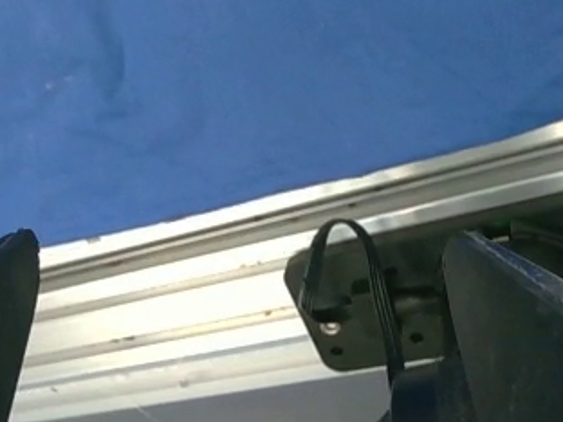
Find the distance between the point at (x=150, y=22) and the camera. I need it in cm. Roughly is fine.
28 centimetres
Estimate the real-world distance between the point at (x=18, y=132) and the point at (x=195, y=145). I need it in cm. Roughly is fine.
9 centimetres
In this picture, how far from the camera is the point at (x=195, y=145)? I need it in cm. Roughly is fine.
31 centimetres
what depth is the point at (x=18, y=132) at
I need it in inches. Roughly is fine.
13 inches
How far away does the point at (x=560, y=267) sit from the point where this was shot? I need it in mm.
299 millimetres
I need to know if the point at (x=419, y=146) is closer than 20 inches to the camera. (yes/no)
yes
